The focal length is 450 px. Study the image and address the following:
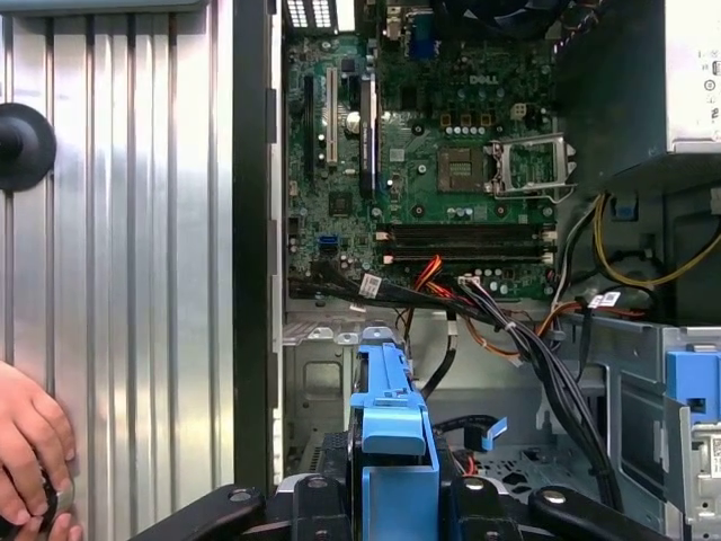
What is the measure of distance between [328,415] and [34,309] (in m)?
0.301

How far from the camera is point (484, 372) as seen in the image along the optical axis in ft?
1.385

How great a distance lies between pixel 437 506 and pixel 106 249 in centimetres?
41.3

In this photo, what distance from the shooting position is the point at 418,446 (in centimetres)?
12.0

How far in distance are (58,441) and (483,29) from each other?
0.510m

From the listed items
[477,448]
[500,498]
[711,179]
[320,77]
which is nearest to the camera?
[500,498]

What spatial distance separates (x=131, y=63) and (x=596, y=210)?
1.492 ft

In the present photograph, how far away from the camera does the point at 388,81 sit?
0.410 meters

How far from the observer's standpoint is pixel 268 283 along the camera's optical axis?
0.253m

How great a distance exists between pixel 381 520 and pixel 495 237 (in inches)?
12.66

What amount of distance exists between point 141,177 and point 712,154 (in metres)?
0.453

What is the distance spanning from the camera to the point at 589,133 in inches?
14.03

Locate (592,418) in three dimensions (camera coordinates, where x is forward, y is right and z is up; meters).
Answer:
(0.303, 0.160, -0.098)

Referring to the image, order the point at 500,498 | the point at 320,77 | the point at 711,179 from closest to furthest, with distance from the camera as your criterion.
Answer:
the point at 500,498, the point at 711,179, the point at 320,77

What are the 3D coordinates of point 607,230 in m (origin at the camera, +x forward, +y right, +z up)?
(0.416, 0.234, 0.042)

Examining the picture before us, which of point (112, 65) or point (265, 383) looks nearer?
point (265, 383)

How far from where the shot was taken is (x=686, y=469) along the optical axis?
240mm

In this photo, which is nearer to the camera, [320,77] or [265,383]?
[265,383]

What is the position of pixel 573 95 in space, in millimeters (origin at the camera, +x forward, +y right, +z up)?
(381, 186, 155)

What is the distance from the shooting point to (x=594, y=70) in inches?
13.73

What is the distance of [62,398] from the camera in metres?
0.424

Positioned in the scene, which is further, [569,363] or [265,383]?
[569,363]

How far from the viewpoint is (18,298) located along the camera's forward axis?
1.399 ft
